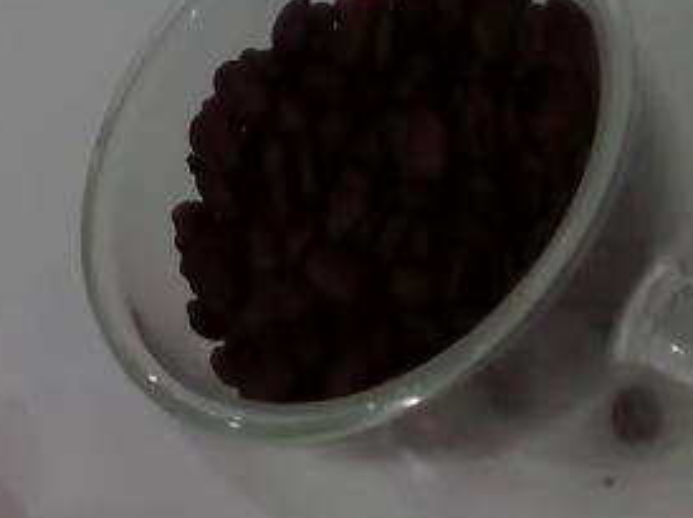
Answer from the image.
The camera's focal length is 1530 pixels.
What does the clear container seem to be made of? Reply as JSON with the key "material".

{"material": "glass or clear plastic"}

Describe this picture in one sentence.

A clear container holds a pile of small, dark reddish-brown bean-like pieces on a pale surface, with one more dark piece lying outside it.

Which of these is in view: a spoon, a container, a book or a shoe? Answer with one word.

Container

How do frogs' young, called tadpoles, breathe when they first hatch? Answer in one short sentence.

Newly hatched tadpoles breathe with gills.

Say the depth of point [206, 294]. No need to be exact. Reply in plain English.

Estimated at 0.23 metres.

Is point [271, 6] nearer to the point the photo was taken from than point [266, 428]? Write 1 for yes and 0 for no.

0

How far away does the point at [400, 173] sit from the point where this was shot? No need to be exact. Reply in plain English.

That's 0.23 metres.

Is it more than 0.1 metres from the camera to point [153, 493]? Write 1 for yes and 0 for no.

1

